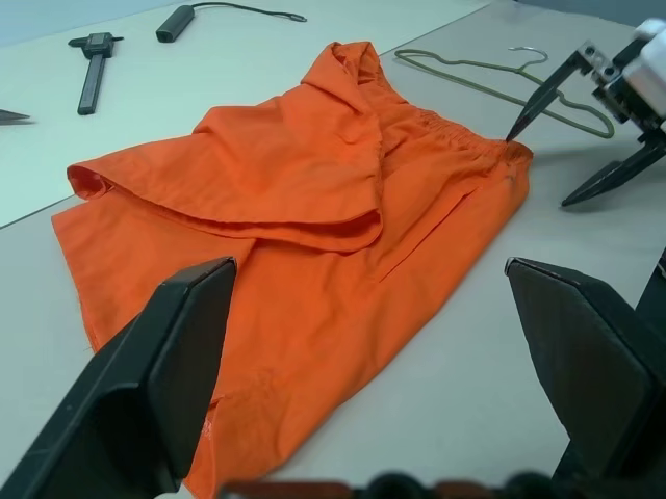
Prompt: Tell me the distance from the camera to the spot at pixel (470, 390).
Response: 22.1 cm

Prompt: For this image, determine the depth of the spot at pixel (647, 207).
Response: 33.0 cm

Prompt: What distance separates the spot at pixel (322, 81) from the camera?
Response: 40.7 cm

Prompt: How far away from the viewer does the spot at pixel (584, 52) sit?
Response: 29.8 cm

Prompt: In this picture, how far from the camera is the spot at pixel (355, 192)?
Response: 29.4 cm

